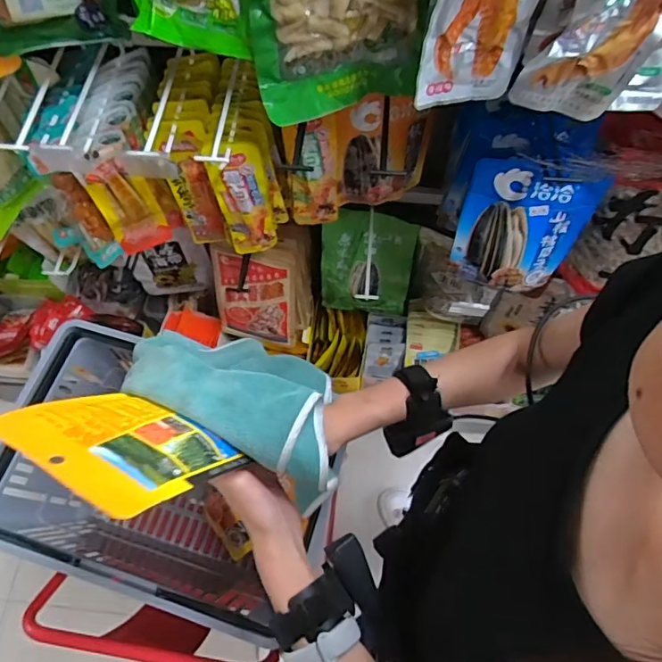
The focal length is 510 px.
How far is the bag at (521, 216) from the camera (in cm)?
65.4
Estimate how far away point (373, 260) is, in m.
0.98
